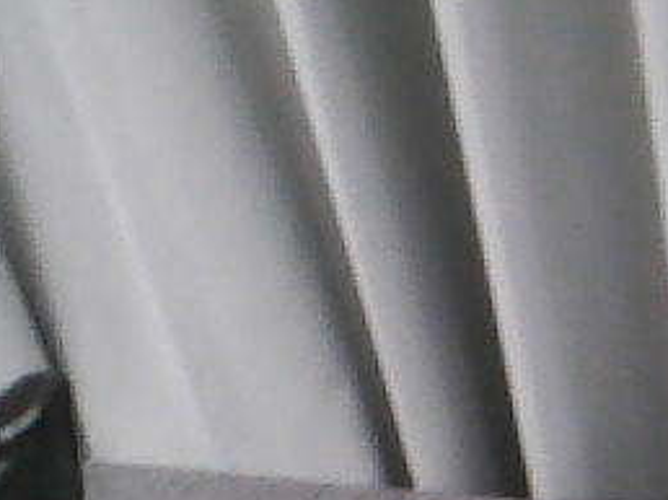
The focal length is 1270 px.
| the surface at (x=625, y=63) z-depth | 522 millimetres |
| the surface at (x=265, y=420) depth (from camera) | 672 millimetres |
| the surface at (x=423, y=472) to the surface at (x=371, y=488) dist | 28 millimetres |
| the surface at (x=607, y=185) camera depth | 555 millimetres |
| estimated 3D distance, the surface at (x=607, y=185) to the surface at (x=265, y=420) | 225 millimetres |
| viewer distance to the surface at (x=477, y=229) | 606 millimetres |
| distance camera to the surface at (x=371, y=488) | 656 millimetres |
